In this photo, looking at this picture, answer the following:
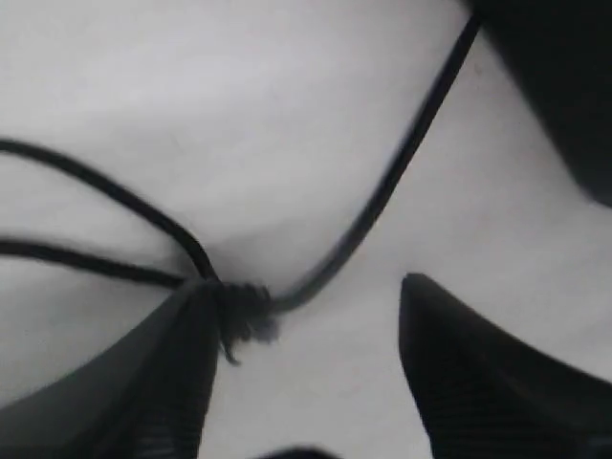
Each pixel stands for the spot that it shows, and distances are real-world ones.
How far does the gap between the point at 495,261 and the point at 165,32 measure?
209 mm

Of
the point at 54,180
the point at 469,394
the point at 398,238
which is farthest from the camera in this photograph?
the point at 398,238

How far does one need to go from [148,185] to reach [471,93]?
0.170 metres

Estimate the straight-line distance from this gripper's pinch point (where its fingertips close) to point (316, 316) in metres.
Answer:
0.121

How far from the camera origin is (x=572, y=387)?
65 mm

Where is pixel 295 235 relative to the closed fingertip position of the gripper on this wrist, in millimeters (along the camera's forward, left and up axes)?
(110, 6, 18)

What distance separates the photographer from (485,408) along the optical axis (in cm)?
7.0

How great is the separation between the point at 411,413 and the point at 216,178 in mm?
170

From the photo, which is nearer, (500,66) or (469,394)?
(469,394)

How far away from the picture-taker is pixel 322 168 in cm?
23.0

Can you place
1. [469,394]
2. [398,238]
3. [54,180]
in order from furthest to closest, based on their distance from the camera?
[398,238], [54,180], [469,394]

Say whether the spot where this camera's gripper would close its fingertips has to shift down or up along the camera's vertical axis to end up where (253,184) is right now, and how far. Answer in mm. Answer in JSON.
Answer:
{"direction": "up", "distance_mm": 43}

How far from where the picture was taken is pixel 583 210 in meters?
0.283

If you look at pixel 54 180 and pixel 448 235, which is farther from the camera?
pixel 448 235

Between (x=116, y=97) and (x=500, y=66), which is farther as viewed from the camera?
(x=500, y=66)

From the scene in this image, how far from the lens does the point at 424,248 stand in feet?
0.830

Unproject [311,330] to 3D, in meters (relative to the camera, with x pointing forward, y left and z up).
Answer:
(0.238, -0.004, -0.062)

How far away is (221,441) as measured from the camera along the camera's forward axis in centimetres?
23.1

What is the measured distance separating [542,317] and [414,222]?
0.362 ft

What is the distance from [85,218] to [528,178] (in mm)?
230

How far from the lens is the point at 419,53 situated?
0.781ft

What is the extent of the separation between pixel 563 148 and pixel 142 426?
0.876 feet

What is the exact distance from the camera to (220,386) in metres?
0.227

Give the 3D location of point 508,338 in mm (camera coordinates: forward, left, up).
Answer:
(83, -36, -23)

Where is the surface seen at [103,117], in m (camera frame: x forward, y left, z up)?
(0.198, 0.084, 0.038)

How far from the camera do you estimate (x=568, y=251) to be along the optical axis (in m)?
0.284

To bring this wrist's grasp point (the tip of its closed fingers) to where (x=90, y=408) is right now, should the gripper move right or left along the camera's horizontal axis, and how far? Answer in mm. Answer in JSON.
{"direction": "left", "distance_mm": 30}
